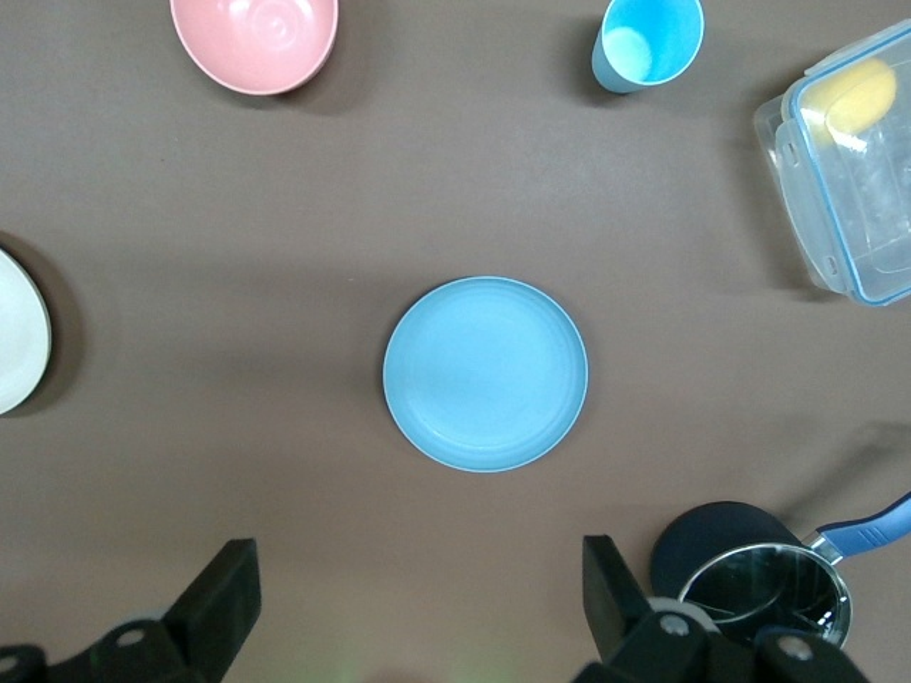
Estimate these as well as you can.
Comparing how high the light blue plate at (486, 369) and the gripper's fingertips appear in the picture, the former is higher.
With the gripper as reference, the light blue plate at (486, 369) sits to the right.
